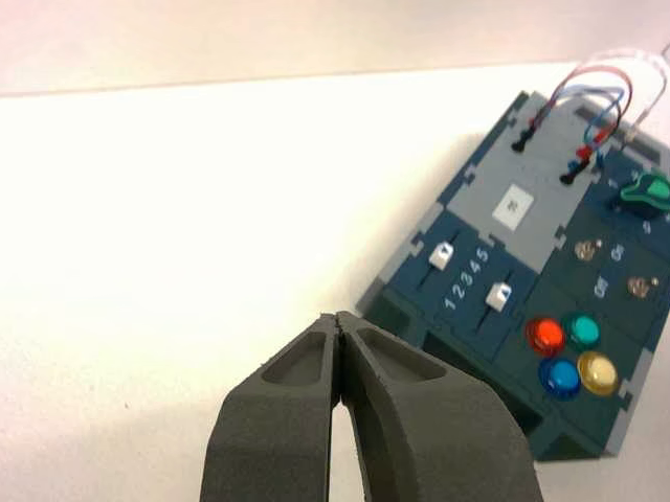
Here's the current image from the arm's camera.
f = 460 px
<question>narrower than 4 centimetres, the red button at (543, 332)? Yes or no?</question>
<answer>yes</answer>
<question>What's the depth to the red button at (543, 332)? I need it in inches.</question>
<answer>14.2 inches, roughly.</answer>
